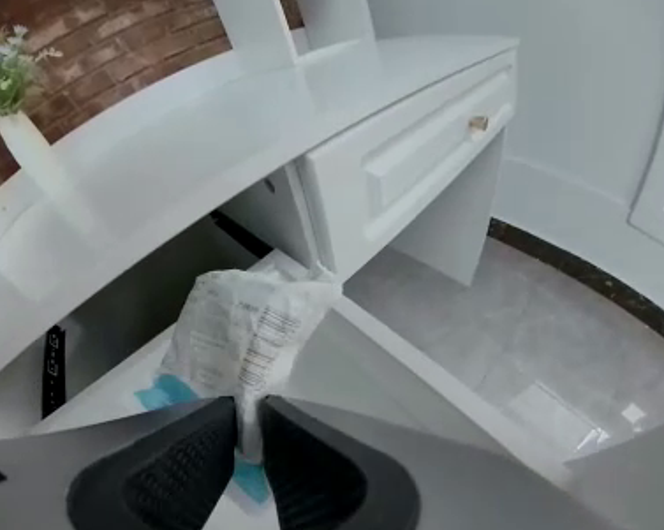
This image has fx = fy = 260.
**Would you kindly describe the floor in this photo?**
The floor is grey, shiny and smooth, with a dark border along the wall.

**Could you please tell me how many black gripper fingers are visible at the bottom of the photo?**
There are two black gripper fingers visible.

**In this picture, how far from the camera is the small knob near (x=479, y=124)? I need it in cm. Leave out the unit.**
35.4

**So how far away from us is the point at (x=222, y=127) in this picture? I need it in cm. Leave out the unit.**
23.8

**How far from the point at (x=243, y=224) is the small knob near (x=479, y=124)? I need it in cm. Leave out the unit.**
36.0

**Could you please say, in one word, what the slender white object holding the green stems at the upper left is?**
Vase

